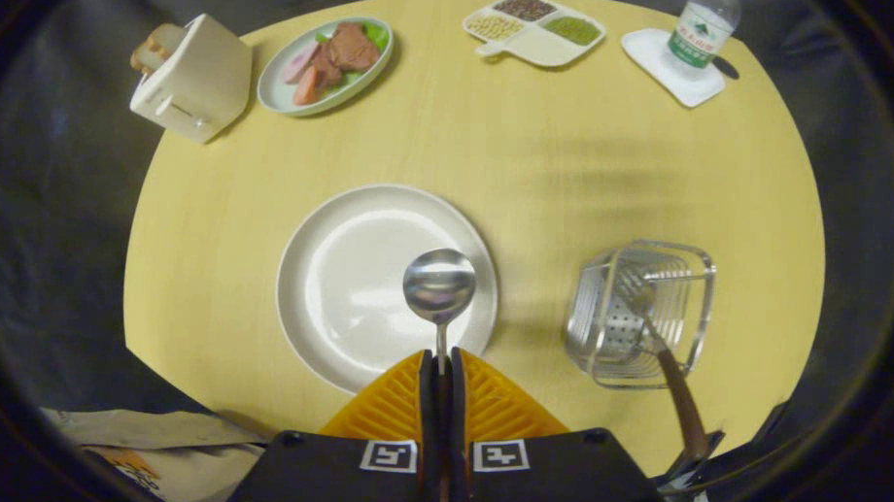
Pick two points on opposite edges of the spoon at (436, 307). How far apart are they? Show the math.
Physical size ≈ 2.9 cm
Edges: (404, 296), (458, 316)
Apparent size = √((458 - 404)² + (316 - 296)²) = 58 px
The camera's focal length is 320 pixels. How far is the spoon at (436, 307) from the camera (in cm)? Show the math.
Depth = focal length · physical size / apparent size = 320 · 2.9 / 58 = 16.0 cm
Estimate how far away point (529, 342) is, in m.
0.256
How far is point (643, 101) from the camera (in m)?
0.281
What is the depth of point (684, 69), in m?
0.255
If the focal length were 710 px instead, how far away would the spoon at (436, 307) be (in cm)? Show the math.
Depth = focal length · physical size / apparent size = 710 · 2.9 / 58 = 35.5 cm
